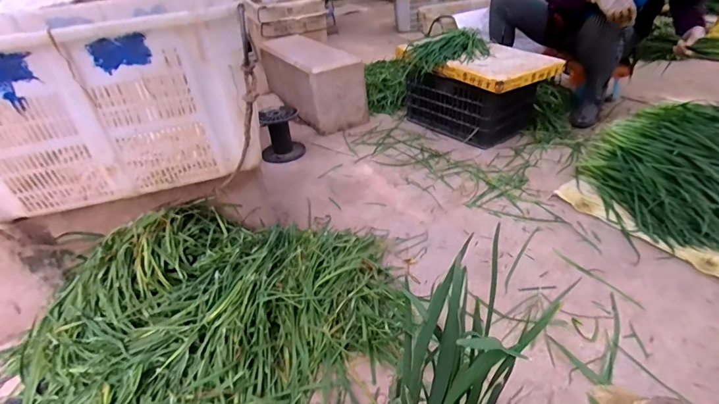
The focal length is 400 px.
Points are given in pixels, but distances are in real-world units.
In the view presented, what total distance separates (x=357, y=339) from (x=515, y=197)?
2.245 feet

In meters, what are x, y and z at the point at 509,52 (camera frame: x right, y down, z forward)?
(0.548, -0.545, 1.447)

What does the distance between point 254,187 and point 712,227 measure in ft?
3.74

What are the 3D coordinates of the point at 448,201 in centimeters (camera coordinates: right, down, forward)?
(27.7, -0.3, 123.4)

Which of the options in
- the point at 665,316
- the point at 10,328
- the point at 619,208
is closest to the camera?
the point at 665,316

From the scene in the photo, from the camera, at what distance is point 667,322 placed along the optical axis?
2.730 feet

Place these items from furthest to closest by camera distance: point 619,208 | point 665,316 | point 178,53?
point 619,208 > point 665,316 > point 178,53

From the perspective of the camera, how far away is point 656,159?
109.2 cm

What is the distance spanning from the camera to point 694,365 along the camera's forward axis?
0.75 meters

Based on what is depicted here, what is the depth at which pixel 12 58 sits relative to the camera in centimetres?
65.2

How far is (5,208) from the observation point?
806 millimetres

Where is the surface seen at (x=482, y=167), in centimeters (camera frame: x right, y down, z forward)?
(42.2, -11.8, 135.9)

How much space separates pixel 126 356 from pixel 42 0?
94.7 centimetres

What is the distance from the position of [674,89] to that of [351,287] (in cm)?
176.5

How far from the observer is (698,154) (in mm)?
1043

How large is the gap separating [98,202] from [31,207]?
12.1cm

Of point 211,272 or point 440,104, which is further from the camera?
point 440,104

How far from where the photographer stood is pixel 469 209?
1178 millimetres

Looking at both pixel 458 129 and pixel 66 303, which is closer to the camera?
pixel 66 303

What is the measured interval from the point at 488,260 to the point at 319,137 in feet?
2.94

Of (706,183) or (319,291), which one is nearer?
(319,291)

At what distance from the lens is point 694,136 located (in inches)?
42.27

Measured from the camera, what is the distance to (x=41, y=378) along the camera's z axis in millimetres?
815
